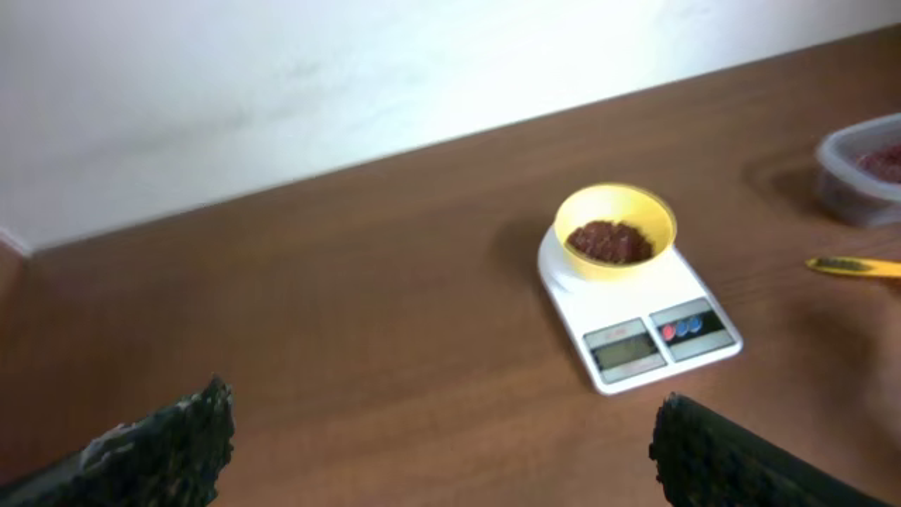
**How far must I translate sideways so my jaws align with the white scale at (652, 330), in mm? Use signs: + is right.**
206

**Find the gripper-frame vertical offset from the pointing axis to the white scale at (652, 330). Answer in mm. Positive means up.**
-204

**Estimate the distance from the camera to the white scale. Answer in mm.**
468

